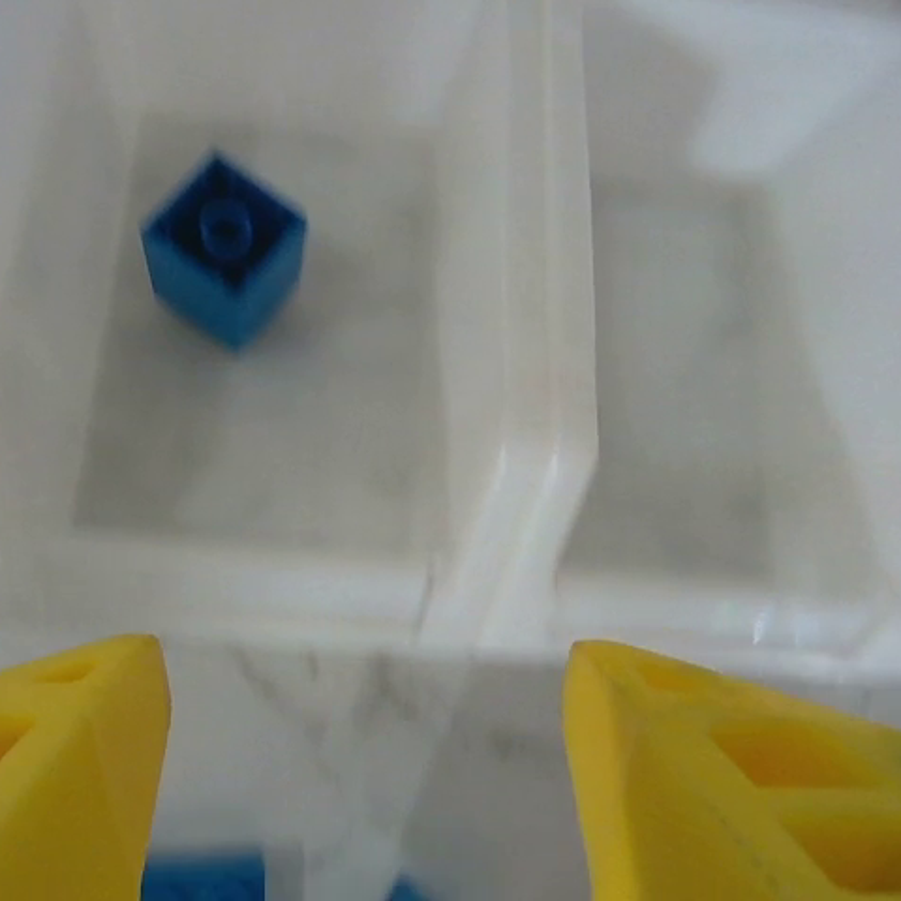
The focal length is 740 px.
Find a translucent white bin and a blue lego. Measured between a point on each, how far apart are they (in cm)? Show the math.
Translucent white bin: pixel (338, 483), depth: about 22.2 cm
Blue lego: pixel (222, 243), depth: about 19.5 cm
Offset across the image: about 7.2 cm
Depth offset = 22.2 - 19.5 = 2.7 cm
Total distance = sqrt(offset across the image^2 + depth offset^2) = sqrt(7.2^2 + 2.7^2) = 7.7 cm
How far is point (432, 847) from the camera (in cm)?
20.0
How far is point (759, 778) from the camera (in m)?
0.070
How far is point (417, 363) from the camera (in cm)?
23.7
